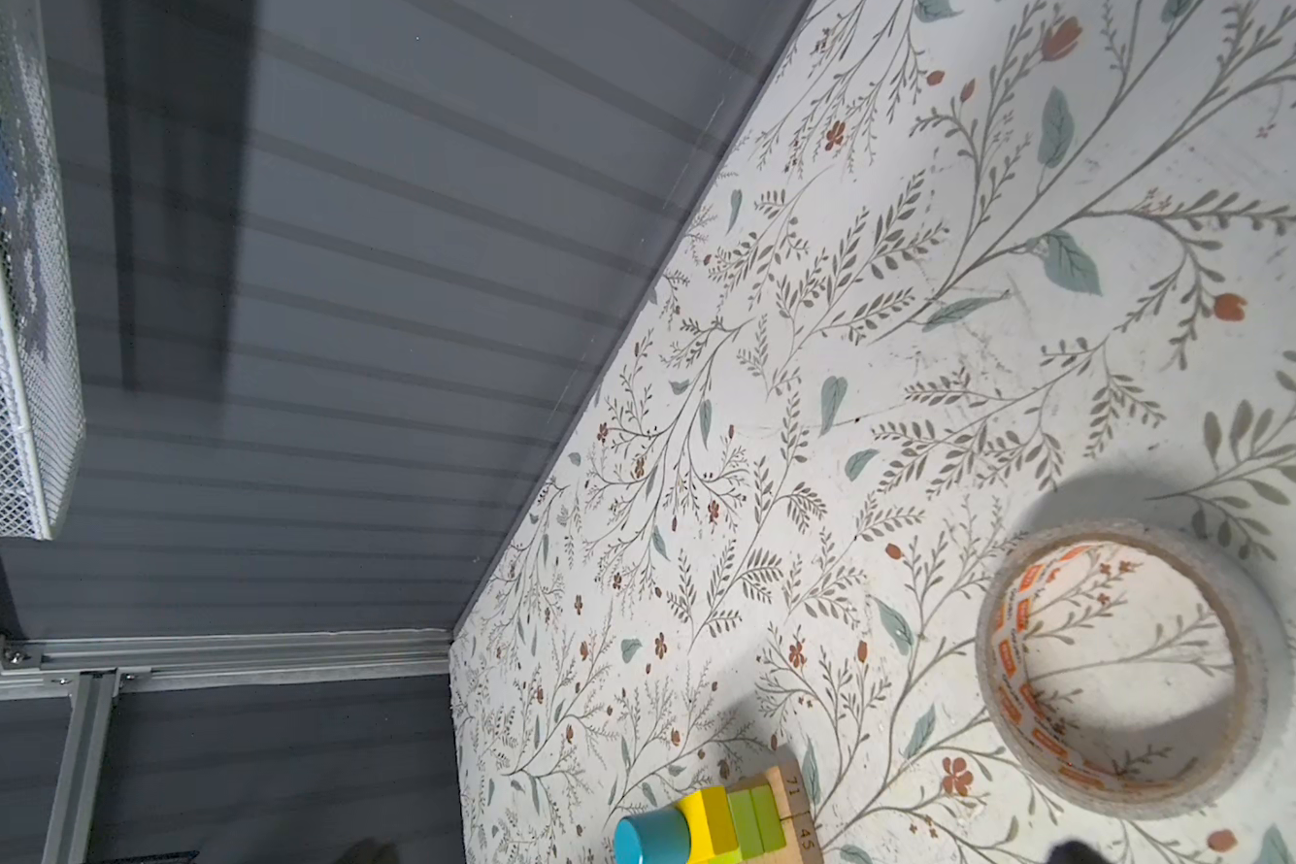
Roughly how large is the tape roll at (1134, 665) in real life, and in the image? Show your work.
Real size ~ 8.8 cm
Opposite edges: (1095, 810), (1166, 531)
Apparent size = sqrt((1166 - 1095)**2 + (810 - 531)**2) = 288 px
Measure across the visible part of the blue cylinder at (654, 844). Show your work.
Real size ~ 3.8 cm
Opposite edges: (614, 855), (690, 836)
Apparent size = sqrt((690 - 614)**2 + (855 - 836)**2) = 78 px
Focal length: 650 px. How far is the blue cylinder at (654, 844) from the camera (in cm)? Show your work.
Depth = focal length * real size / apparent size = 650 * 3.8 / 78 = 31.7 cm
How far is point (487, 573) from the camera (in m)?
0.832
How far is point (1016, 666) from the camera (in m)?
0.256
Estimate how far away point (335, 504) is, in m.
0.678
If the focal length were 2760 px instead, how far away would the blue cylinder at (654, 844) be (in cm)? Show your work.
Depth = focal length * real size / apparent size = 2760 * 3.8 / 78 = 134.5 cm
